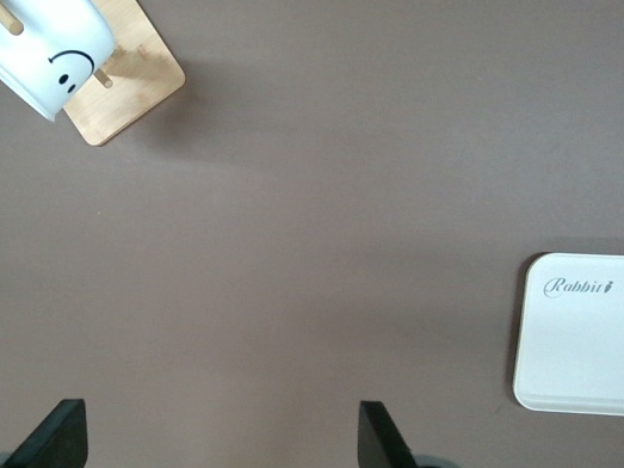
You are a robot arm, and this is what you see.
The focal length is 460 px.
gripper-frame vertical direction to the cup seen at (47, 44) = up
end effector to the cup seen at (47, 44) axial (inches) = 7.6
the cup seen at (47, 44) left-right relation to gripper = left
